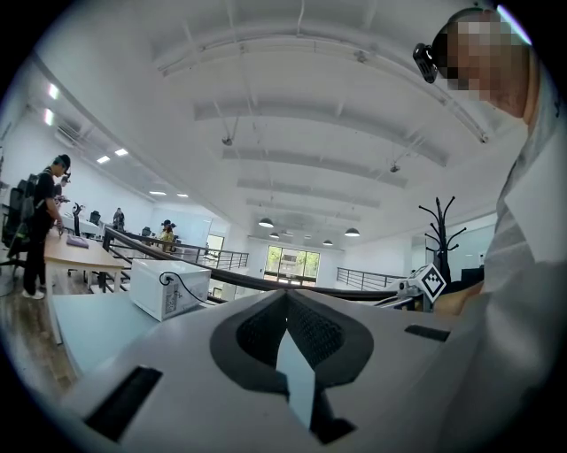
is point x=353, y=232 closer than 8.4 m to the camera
Yes
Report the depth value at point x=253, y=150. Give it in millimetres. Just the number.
3281
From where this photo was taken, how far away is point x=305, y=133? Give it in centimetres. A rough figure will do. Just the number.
252
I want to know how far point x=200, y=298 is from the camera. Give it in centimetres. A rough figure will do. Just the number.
71
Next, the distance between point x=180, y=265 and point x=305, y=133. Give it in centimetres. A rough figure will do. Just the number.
310
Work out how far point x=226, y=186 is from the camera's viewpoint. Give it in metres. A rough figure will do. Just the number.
4.32
